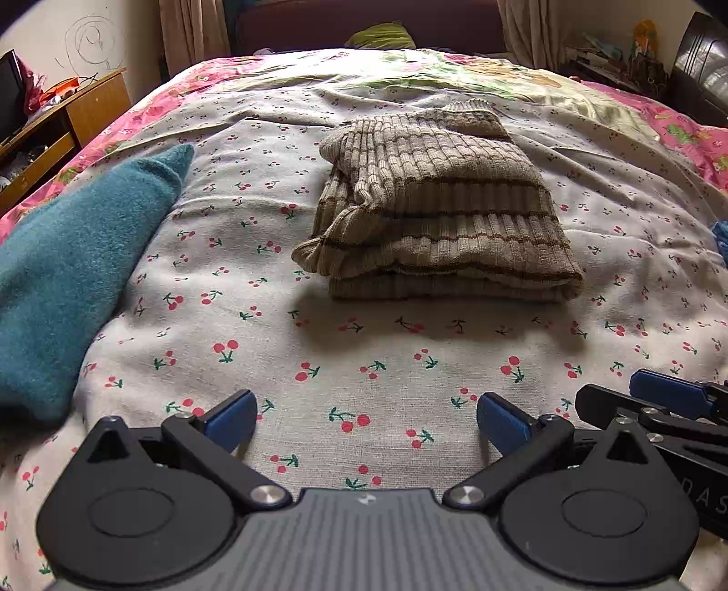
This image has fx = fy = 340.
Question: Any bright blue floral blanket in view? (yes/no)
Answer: no

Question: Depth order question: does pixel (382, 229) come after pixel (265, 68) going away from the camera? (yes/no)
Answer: no

